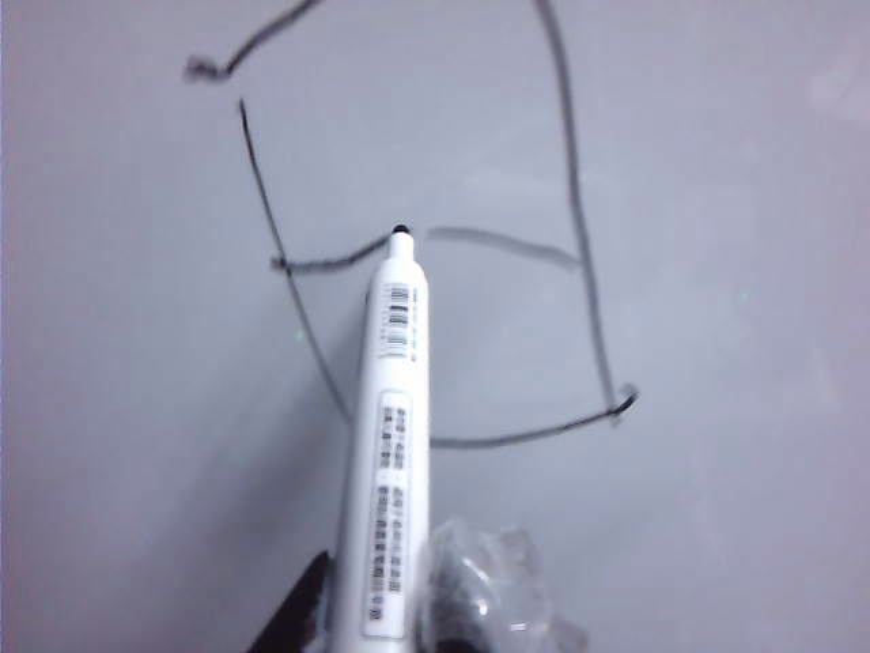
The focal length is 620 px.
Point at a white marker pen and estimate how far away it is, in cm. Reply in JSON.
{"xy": [385, 510], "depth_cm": 9.8}
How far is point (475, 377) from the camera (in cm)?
20.6
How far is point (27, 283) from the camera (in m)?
0.213
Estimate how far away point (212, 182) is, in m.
0.194
